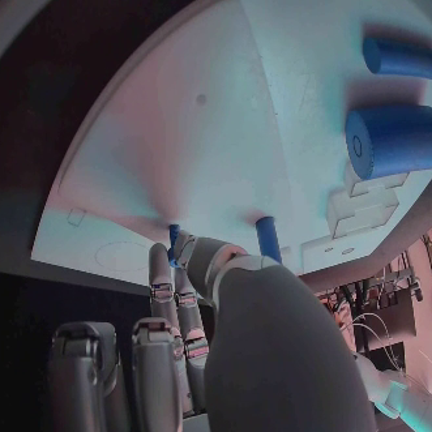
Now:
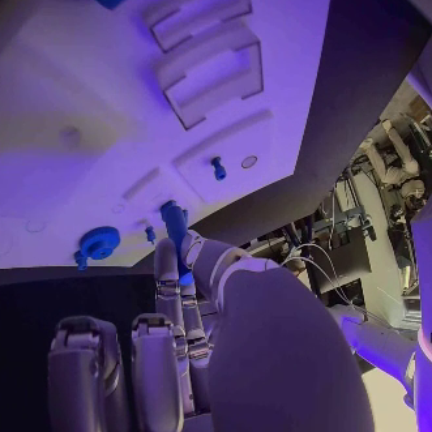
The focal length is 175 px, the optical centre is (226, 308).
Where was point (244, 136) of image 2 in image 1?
[353, 237]
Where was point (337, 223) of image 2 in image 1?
[387, 283]
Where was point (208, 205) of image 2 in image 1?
[301, 271]
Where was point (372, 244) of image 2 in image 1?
[418, 306]
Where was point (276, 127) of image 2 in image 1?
[373, 230]
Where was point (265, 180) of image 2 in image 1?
[348, 259]
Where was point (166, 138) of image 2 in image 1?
[306, 231]
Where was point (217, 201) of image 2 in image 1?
[309, 269]
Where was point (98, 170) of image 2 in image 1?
[252, 238]
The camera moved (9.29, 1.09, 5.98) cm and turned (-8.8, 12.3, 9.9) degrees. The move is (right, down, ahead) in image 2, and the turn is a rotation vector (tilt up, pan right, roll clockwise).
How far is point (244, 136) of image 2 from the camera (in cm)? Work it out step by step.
In image 1: (353, 237)
Lens distortion: too large to triangulate
Depth ≈ 15.1 cm
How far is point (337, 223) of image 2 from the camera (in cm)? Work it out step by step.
In image 1: (387, 283)
Lens distortion: too large to triangulate
Depth ≈ 126.7 cm
